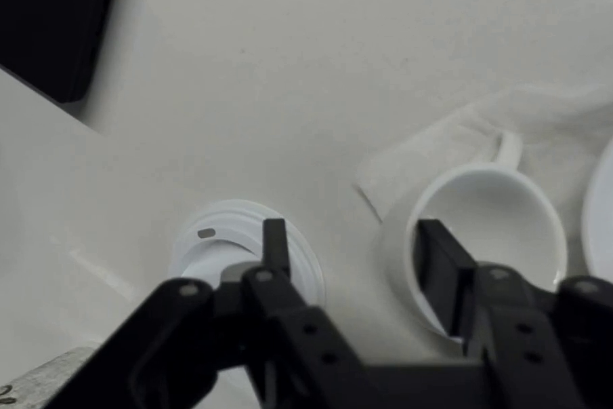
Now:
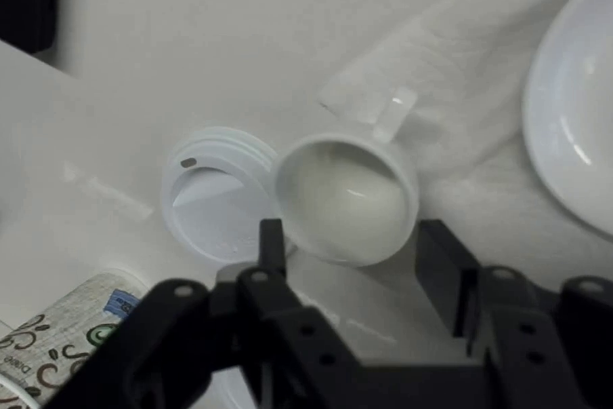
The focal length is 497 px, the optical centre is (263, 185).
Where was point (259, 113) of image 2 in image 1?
[288, 190]
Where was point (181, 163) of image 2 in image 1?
[197, 233]
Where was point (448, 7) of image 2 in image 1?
[503, 103]
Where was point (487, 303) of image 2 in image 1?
on the gripper
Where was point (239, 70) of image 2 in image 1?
[274, 143]
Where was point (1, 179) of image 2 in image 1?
out of view
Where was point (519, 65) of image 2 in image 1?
[575, 169]
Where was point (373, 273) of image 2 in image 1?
hidden
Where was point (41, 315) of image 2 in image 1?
[8, 386]
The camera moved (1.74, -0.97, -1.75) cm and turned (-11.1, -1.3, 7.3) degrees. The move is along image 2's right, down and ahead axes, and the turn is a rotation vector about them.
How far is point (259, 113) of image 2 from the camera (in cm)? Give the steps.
In image 1: (288, 190)
Lens distortion: small
Corrected for the turn = (288, 190) rotated by (11.1, 1.3, -7.3) degrees = (294, 89)
Disparity in x = 294 - 259 = 35 px
Pixels from centre = 294 - 263 = 31 px
Depth = (focal length × move right - pixels from centre × move ahead) / disparity = (497 × 1.74 - 31 × (-1.75)) / 35 = (864.78 - (-54.25)) / 35 = 919.03 / 35 = 26.3 cm
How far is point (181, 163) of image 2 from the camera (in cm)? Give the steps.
In image 1: (197, 233)
Lens distortion: small
Corrected for the turn = (197, 233) rotated by (11.1, 1.3, -7.3) degrees = (209, 144)
Disparity in x = 209 - 181 = 28 px
Pixels from centre = 209 - 263 = -54 px
Depth = (focal length × move right - pixels from centre × move ahead) / disparity = (497 × 1.74 - (-54) × (-1.75)) / 28 = (864.78 - 94.5) / 28 = 770.28 / 28 = 27.5 cm
